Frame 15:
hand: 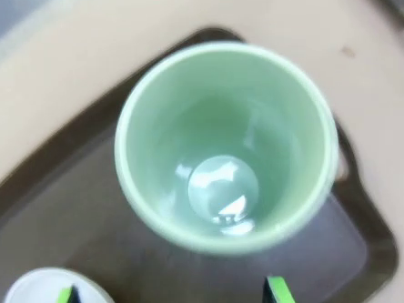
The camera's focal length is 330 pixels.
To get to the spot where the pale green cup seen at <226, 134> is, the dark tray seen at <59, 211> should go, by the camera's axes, 15 centimeters right, 6 centimeters up and 7 centimeters back.
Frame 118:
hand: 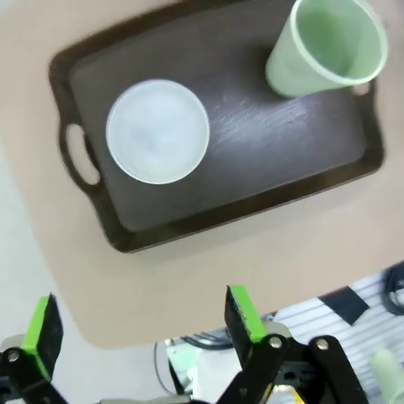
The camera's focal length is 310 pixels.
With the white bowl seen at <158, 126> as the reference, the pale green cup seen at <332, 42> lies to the right in the picture.
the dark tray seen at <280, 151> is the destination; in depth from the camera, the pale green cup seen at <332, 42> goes farther
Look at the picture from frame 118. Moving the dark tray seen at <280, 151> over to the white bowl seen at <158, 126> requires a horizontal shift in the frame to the left.
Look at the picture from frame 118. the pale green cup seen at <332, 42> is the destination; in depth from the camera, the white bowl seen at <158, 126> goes closer
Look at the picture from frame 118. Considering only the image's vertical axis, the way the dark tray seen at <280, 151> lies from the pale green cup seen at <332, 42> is down.
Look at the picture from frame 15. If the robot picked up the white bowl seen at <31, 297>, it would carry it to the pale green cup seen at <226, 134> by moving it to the right in the frame.
